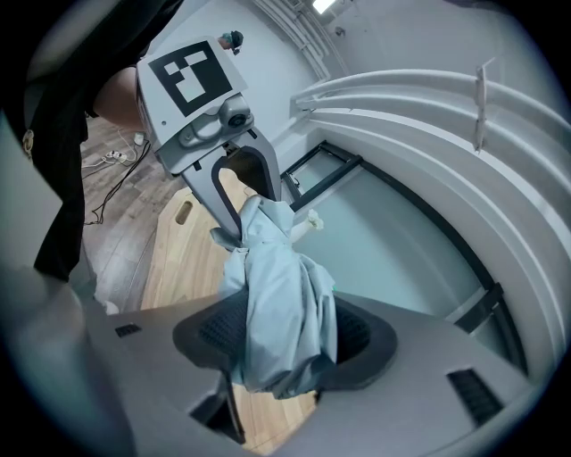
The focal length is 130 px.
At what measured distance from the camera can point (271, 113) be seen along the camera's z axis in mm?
2162

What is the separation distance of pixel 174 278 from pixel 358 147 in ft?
5.799

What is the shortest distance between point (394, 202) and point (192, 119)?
53.93 inches

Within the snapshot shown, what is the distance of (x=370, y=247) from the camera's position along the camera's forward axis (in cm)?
96.8

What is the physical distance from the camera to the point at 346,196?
1342 millimetres

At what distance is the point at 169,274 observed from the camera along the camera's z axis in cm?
25.5

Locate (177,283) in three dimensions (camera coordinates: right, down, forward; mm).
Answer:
(-278, 145, 262)

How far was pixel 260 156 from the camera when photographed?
5.58 inches

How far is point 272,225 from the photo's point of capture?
150 millimetres

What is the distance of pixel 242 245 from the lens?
139 millimetres

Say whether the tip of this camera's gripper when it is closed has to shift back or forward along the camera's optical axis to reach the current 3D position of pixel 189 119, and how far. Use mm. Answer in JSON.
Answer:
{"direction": "back", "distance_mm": 32}

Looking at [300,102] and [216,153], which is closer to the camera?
[216,153]

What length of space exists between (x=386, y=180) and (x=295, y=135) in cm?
177.5

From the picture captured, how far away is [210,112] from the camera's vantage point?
0.085 meters

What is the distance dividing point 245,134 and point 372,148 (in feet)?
4.524

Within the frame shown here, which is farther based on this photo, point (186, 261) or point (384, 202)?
point (384, 202)

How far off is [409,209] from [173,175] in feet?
4.446

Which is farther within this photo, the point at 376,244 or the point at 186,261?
the point at 376,244

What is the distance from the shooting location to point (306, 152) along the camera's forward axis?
6.731ft

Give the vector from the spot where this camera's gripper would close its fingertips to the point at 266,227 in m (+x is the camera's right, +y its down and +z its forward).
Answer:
(-0.017, -0.051, 0.041)

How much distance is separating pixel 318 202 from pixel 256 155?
145.7cm

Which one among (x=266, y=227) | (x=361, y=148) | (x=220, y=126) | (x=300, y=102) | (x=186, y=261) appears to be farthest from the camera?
(x=300, y=102)

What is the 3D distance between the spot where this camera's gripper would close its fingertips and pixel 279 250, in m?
0.034

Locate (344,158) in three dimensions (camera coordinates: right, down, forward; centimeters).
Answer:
(71.6, -85.0, 152.2)

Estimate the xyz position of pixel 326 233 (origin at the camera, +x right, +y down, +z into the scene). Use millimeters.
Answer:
(374, 80, 1295)

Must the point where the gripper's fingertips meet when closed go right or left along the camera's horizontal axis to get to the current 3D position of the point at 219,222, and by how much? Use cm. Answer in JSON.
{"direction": "left", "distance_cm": 6.3}

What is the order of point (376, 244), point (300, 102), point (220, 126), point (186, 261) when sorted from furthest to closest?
1. point (300, 102)
2. point (376, 244)
3. point (186, 261)
4. point (220, 126)
